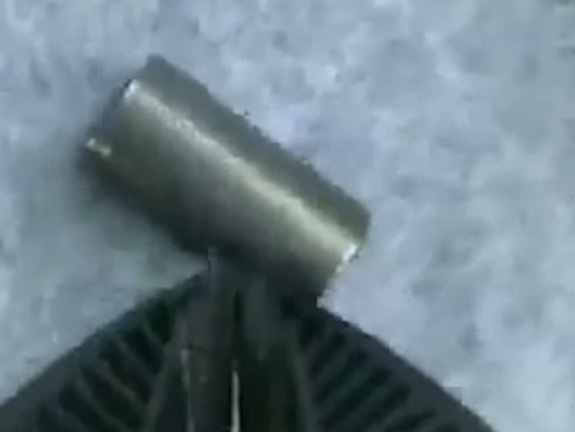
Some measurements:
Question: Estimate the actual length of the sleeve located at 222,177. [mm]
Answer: approx. 34 millimeters

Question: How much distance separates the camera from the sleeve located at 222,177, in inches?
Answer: approx. 4.9 inches

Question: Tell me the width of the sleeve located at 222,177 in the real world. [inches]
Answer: approx. 0.7 inches

